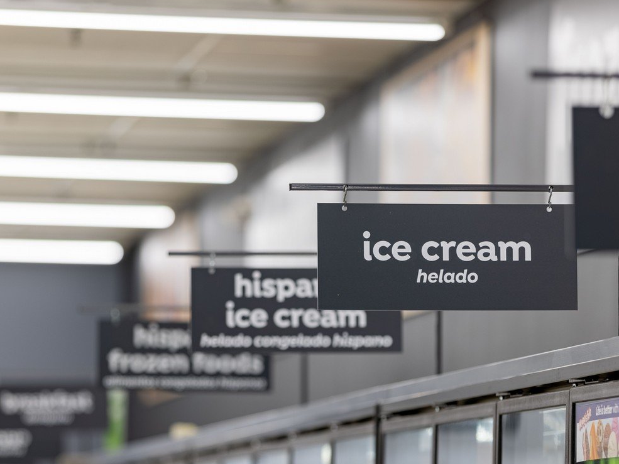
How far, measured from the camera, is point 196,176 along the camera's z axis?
25.5 metres

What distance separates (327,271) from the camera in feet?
33.0

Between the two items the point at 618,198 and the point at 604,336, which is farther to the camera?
the point at 604,336

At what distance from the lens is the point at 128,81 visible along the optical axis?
20.1 m

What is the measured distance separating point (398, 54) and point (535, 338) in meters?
4.44

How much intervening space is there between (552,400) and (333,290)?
1548 millimetres

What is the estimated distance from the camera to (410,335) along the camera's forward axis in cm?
1945

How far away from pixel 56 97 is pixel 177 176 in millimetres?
5645

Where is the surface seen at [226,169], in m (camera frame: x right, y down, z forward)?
(-0.85, -0.65, 25.21)

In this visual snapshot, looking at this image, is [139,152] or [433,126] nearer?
[433,126]

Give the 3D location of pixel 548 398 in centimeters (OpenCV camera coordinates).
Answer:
(110, 76, 1120)

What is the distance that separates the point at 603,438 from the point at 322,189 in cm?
165

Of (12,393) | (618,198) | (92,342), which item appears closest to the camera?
(618,198)

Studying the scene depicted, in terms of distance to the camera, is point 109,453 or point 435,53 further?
point 109,453

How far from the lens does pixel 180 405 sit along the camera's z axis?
100 ft

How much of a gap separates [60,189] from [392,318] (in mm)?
12558

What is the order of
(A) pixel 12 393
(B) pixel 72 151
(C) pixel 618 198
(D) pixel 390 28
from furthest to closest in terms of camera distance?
(A) pixel 12 393 > (B) pixel 72 151 > (D) pixel 390 28 > (C) pixel 618 198

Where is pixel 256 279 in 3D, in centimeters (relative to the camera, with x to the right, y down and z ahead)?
(-33, 29, 1496)

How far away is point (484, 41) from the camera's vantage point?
1689cm

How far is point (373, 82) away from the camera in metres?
20.5

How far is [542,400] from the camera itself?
37.2 ft

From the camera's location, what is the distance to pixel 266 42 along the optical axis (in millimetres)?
18578

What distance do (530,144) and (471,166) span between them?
4.61 feet
